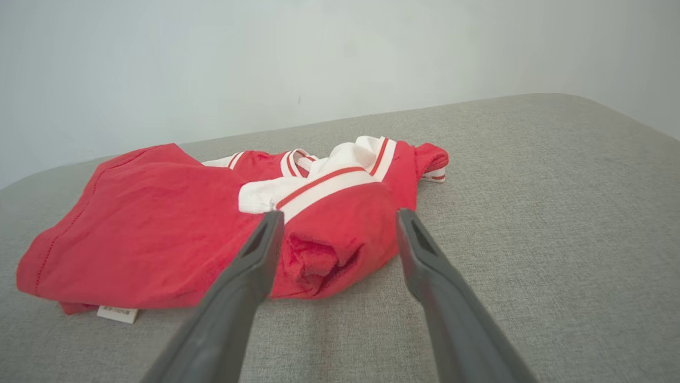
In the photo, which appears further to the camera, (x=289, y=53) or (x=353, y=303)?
(x=289, y=53)

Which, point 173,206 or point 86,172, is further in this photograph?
point 86,172

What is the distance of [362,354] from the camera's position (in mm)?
151

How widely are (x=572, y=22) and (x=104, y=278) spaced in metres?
0.79

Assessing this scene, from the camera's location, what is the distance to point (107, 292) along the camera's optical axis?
186 mm

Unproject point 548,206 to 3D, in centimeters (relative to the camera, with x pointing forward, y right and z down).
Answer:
(21.0, 16.3, 1.2)

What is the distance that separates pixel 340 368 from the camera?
0.15 m

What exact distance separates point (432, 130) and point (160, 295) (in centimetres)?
32.4

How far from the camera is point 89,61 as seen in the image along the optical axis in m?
0.61

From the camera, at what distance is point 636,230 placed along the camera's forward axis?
0.18 m

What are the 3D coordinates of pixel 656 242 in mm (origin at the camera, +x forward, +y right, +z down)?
(170, 213, 33)

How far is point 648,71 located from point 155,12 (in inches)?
39.53

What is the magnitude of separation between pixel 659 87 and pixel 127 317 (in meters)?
0.96

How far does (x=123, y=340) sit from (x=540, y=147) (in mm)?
394

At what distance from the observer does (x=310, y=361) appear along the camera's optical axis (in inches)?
6.00

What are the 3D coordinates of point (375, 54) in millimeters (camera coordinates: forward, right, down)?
(573, 71, -272)

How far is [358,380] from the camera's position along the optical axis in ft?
0.46

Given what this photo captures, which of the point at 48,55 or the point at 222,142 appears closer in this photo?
the point at 222,142

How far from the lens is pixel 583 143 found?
0.28 m

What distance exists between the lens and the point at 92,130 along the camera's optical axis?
2.258 feet

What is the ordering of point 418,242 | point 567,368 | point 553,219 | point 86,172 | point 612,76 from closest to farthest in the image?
point 418,242 → point 567,368 → point 553,219 → point 86,172 → point 612,76

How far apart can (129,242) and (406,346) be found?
0.21m

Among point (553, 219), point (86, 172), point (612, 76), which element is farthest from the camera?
point (612, 76)
